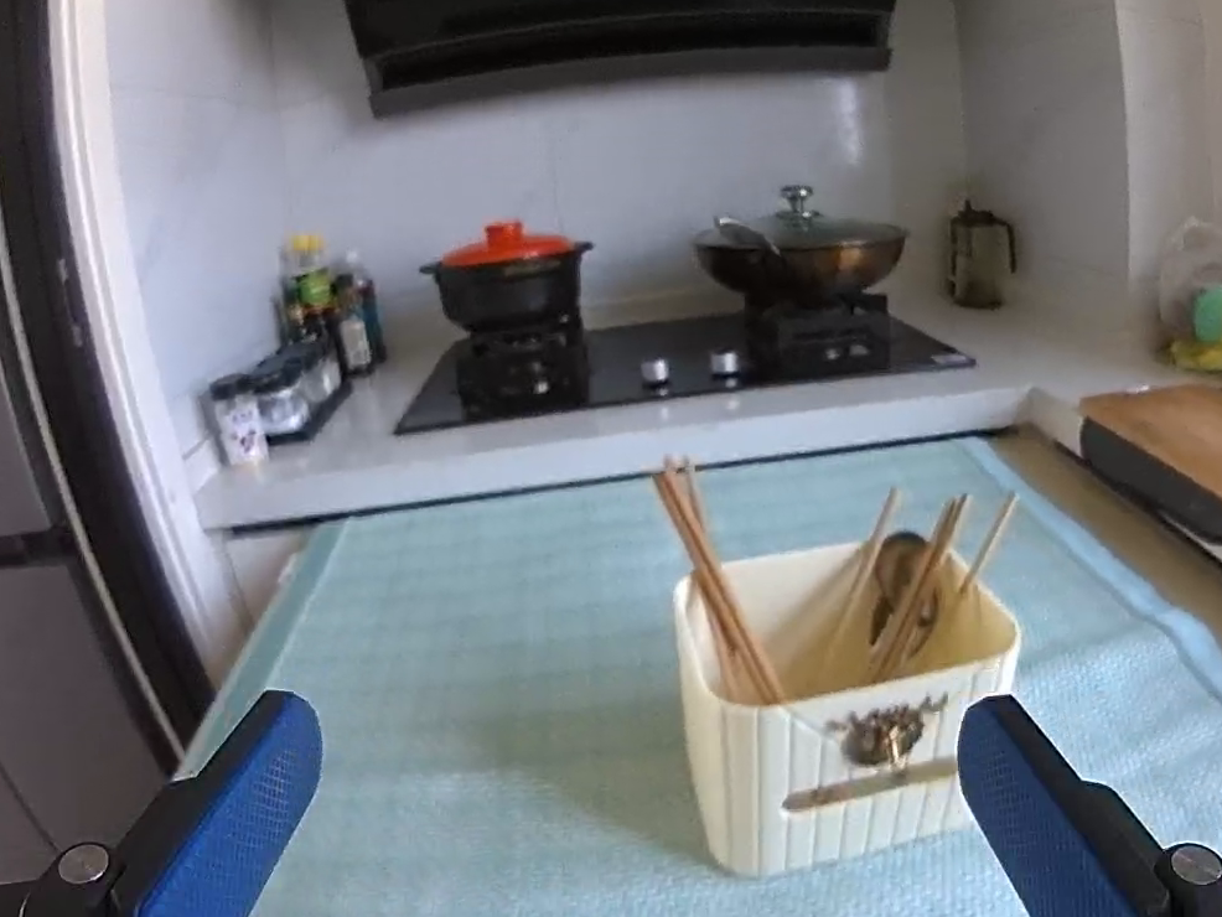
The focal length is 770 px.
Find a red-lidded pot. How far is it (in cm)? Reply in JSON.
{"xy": [513, 278], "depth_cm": 98.2}
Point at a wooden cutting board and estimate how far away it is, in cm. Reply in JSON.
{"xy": [1208, 435], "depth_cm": 60.0}
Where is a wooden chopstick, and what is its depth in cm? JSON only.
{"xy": [871, 552], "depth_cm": 42.3}
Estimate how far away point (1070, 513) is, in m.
0.670
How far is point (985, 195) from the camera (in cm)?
122.6
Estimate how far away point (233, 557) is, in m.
0.854
